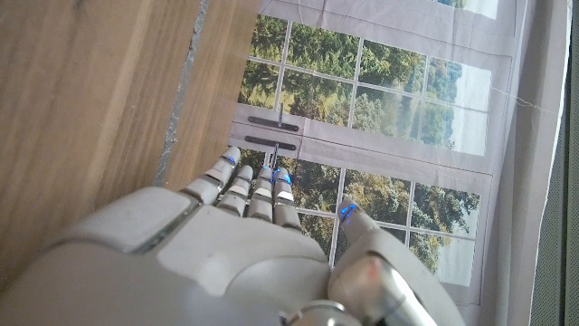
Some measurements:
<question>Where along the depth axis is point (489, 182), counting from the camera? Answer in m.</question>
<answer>0.562</answer>
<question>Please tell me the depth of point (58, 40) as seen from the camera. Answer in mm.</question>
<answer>99</answer>
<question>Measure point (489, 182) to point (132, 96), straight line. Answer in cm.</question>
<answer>78.8</answer>
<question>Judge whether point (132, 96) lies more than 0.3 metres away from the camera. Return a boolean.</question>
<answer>False</answer>
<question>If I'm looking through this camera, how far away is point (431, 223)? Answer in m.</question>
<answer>0.543</answer>
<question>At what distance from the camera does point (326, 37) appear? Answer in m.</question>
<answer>0.537</answer>
